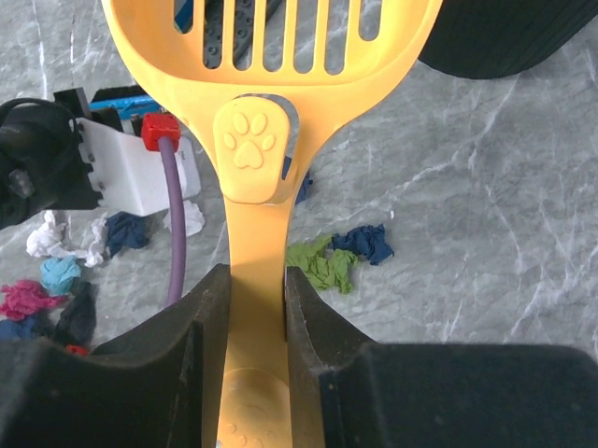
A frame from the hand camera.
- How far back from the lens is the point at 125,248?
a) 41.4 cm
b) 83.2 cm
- a
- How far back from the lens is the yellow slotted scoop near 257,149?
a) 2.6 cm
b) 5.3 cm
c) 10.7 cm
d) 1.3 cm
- c
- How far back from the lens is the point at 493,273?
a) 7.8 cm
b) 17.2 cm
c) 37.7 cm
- c
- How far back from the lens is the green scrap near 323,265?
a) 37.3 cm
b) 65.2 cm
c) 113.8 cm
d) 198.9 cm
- a
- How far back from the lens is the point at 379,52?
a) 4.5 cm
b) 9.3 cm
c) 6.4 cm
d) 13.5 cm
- d
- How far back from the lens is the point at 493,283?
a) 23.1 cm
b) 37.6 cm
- b
